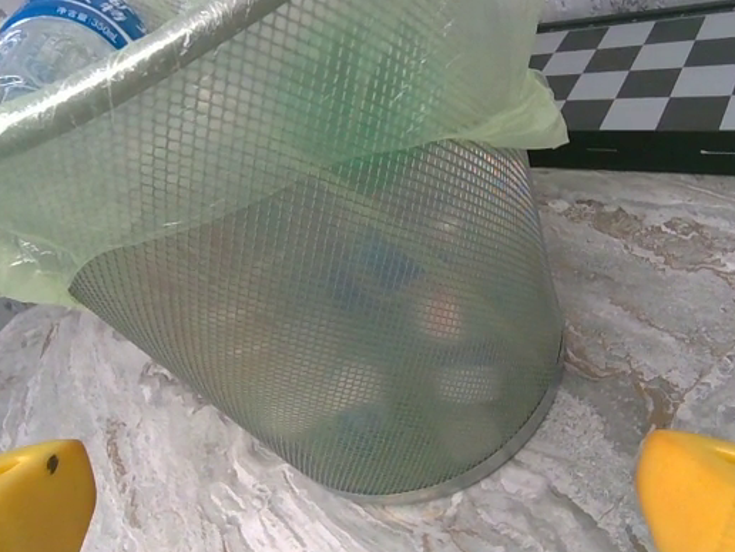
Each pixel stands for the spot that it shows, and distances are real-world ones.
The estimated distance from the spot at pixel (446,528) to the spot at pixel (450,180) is 20.9cm.
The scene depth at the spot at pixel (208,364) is 23.0cm.
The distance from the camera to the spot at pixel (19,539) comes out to 7.7cm.
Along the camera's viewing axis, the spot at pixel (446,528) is 31.0cm out.
